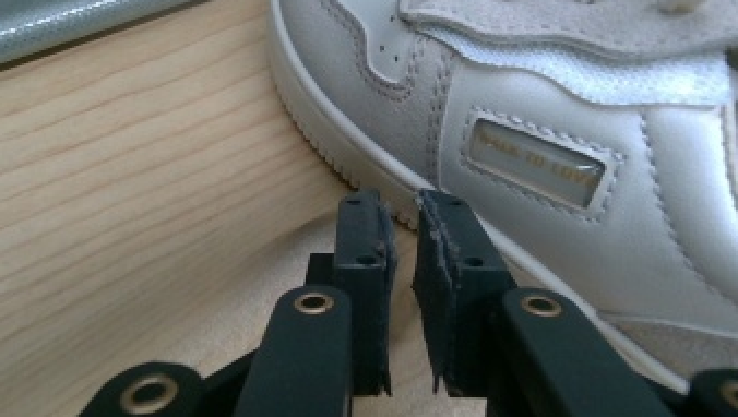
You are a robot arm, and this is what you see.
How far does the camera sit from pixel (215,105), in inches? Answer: Somewhere near 5.0 inches.
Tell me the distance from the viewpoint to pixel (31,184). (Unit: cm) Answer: 10.7 centimetres, roughly.
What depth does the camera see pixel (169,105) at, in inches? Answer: Close to 4.9 inches.
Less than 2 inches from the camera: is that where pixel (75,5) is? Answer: no
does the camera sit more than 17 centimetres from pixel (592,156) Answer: no
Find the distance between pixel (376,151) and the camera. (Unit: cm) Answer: Somewhere near 10.2 centimetres.
